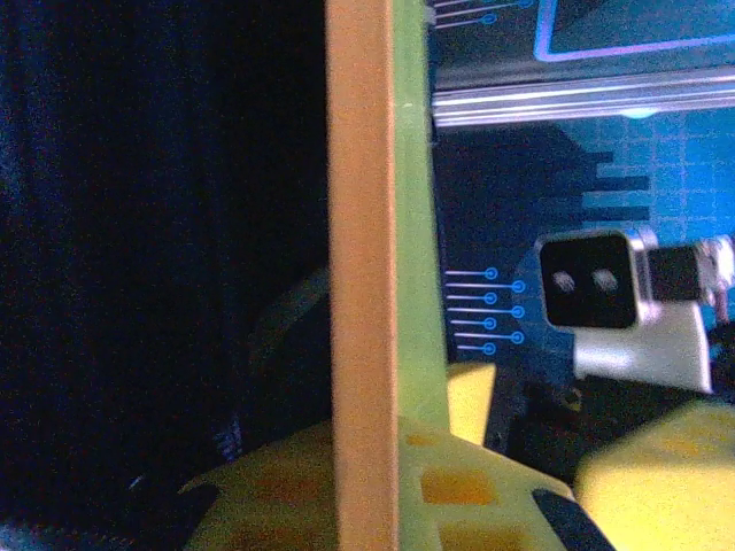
closer to camera: the spot at (x=673, y=123) or the spot at (x=642, y=284)?
Answer:
spot at (x=642, y=284)
closer to camera: the spot at (x=523, y=305) or the spot at (x=369, y=241)?
Answer:
spot at (x=369, y=241)
closer to camera: the spot at (x=504, y=276) or the spot at (x=485, y=51)?
Answer:
spot at (x=485, y=51)
Straight-line distance, the spot at (x=369, y=241) to the spot at (x=504, y=276), in m? Number only.
Answer:
0.646
How far are the spot at (x=485, y=51) and the spot at (x=523, y=305) from each other, in m? Number only.
Answer:
0.350
What's the depth of the spot at (x=503, y=66) in this frame, in m? Number only.
Answer:
0.600
